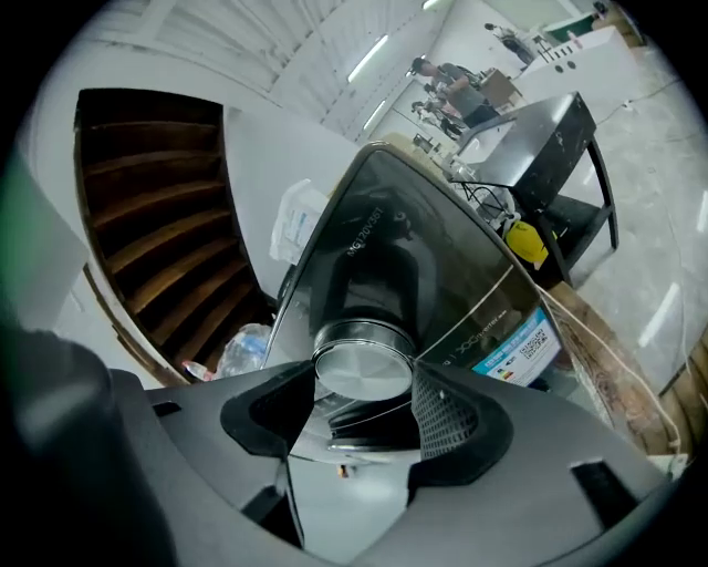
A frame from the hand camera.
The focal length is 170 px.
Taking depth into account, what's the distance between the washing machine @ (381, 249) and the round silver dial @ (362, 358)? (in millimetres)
About 56 mm.
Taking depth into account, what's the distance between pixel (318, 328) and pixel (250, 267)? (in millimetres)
About 1914 mm.
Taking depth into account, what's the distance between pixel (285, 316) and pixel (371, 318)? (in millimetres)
About 52 mm.
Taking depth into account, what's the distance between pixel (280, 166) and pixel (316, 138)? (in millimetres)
About 407 mm.
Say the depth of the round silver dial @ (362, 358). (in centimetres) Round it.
About 8 cm.
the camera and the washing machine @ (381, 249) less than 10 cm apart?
Yes.
